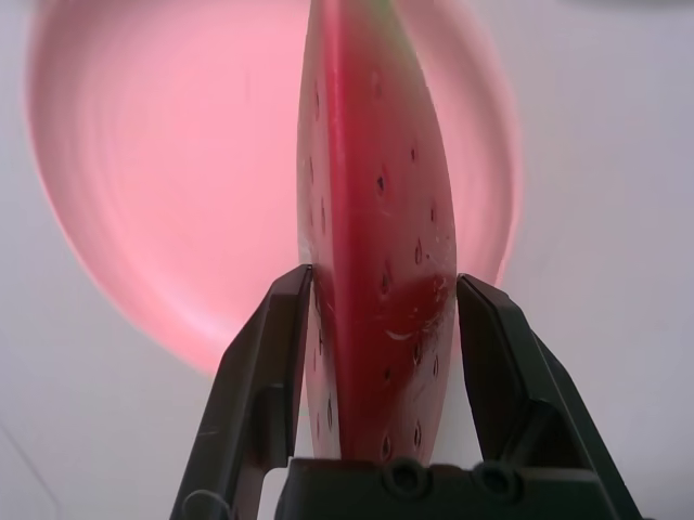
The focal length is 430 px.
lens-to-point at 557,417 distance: 7.7 cm.
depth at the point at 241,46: 16.4 cm.
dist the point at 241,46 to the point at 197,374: 18.3 cm.
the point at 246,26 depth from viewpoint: 16.1 cm.
